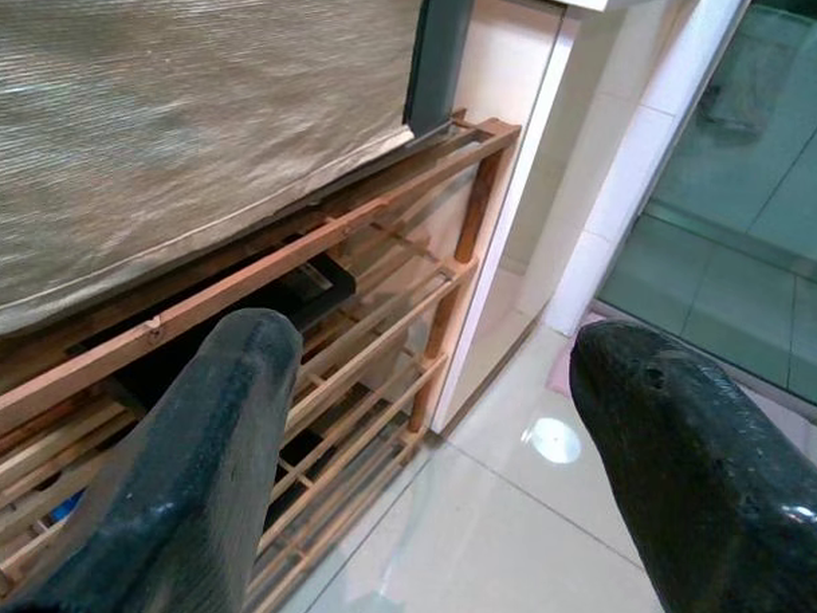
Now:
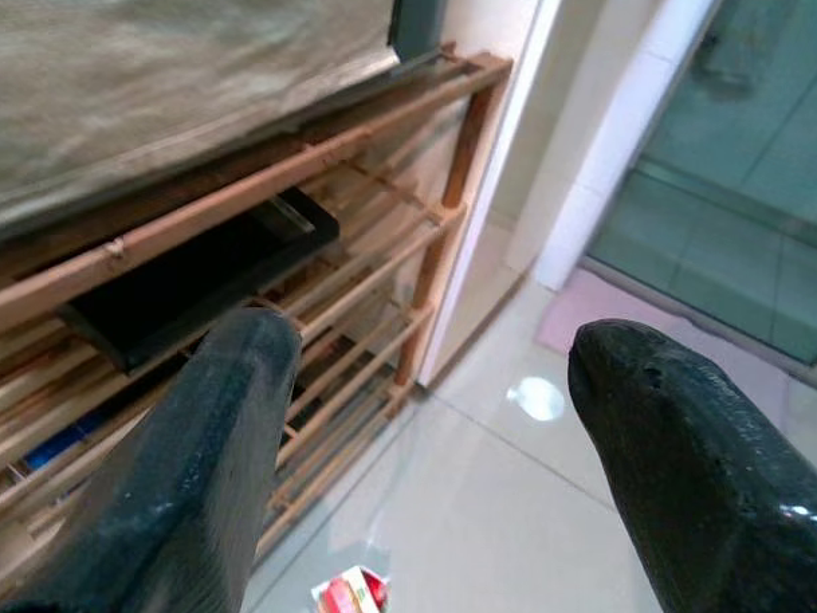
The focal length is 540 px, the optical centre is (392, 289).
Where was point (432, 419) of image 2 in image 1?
[445, 466]
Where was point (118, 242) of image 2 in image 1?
[157, 319]
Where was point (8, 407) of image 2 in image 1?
[41, 463]
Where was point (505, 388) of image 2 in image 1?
[518, 433]
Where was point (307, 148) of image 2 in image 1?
[330, 221]
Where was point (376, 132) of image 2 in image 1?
[392, 201]
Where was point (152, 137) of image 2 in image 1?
[191, 223]
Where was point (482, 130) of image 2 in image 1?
[492, 189]
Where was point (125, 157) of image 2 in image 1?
[166, 242]
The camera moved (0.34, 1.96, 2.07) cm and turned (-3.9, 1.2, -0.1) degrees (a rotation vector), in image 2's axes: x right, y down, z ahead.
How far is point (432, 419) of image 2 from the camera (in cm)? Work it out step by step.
Same point in image 1: (445, 466)
Lens distortion: small
Without the rotation = (445, 466) rotated by (3.9, -1.2, 0.1) degrees = (432, 426)
Shift in y = 426 - 419 = 7 px, too small to triangulate
Estimated depth ≈ 98.5 cm
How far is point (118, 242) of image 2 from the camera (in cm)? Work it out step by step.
Same point in image 1: (157, 319)
Lens distortion: small
Without the rotation = (157, 319) rotated by (3.9, -1.2, 0.1) degrees = (144, 282)
Shift in y = 282 - 242 = 40 px
Pixels from centre = 282 - 289 = -7 px
Depth = (focal length * move down - pixels from centre * move ahead) / shift = (540 * 1.96 - (-7) * 2.07) / 40 = (1058.4 - (-14.49)) / 40 = 1072.89 / 40 = 26.8 cm
